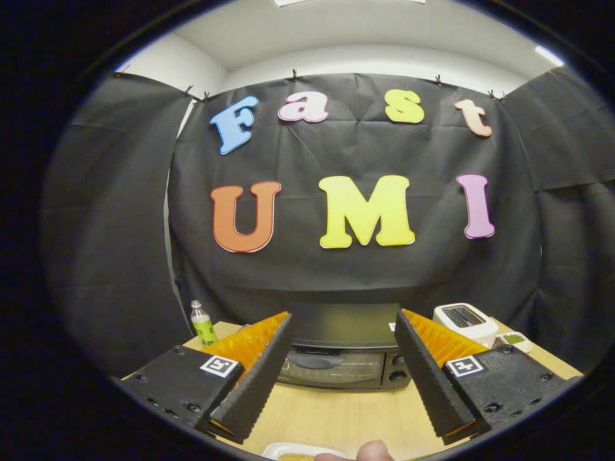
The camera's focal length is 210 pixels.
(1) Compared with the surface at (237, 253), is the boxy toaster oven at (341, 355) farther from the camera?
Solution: No.
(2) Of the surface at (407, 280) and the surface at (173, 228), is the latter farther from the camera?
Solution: Yes.
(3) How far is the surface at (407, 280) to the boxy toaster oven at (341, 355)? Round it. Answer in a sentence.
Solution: The segment joining the surface at (407, 280) and the boxy toaster oven at (341, 355) has a length of 18 inches.
